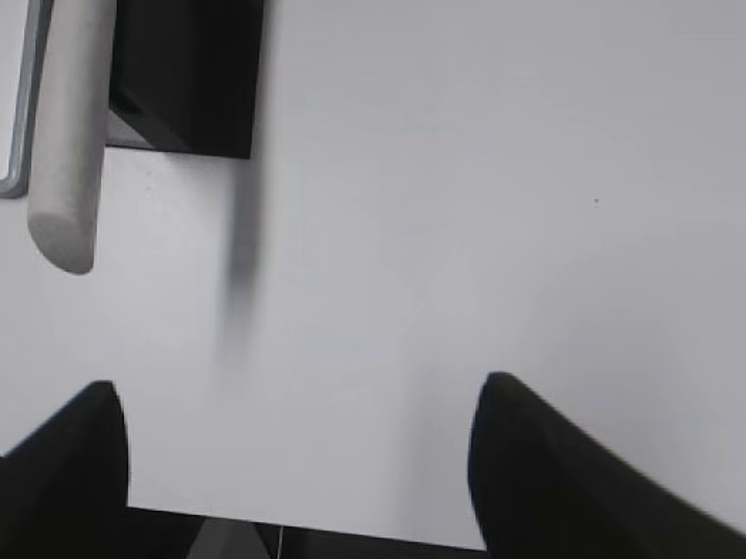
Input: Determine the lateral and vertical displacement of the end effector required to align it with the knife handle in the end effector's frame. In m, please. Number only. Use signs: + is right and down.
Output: [-0.070, -0.027]
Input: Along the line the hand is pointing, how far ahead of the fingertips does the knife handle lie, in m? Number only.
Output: 0.125
